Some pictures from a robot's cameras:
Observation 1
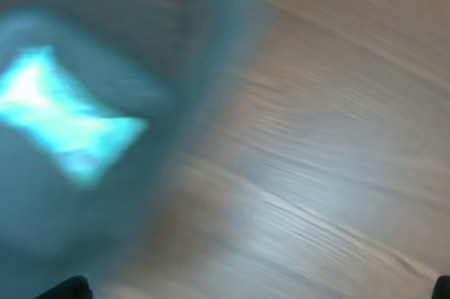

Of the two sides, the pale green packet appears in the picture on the left.
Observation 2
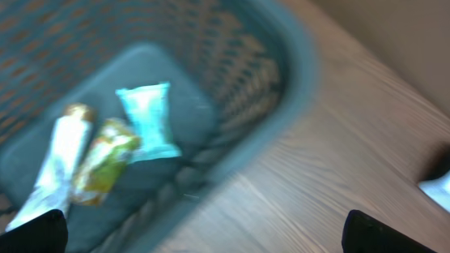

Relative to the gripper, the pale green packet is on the left.
